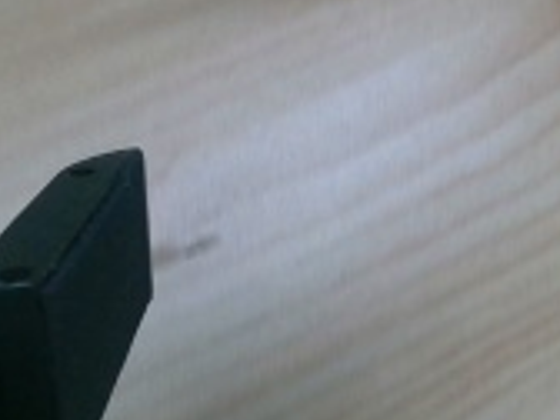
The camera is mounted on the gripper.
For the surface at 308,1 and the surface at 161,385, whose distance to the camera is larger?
surface at 308,1
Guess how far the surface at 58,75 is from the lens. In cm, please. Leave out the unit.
18.7
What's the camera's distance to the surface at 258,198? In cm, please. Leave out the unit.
17.9
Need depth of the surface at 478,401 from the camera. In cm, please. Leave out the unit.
16.5
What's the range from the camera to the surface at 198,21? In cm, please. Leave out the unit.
19.8
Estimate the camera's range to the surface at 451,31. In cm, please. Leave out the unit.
20.7
